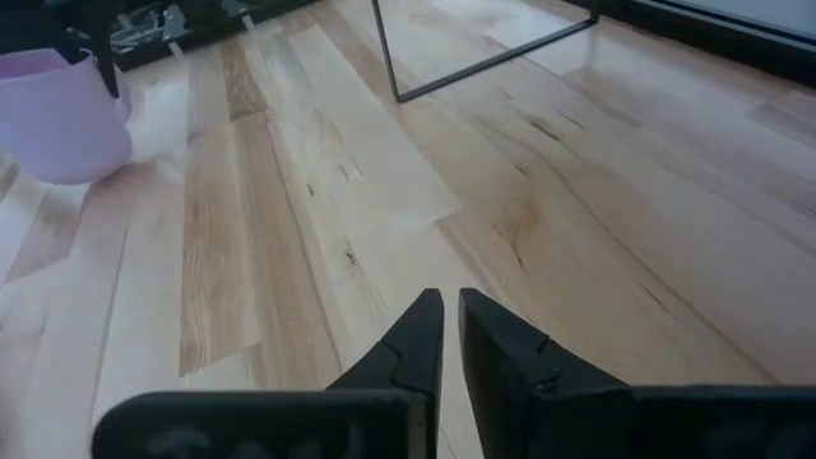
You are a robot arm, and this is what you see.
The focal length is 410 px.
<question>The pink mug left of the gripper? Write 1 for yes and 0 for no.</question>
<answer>1</answer>
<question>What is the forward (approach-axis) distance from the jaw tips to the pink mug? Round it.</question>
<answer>About 23 cm along the axis.</answer>
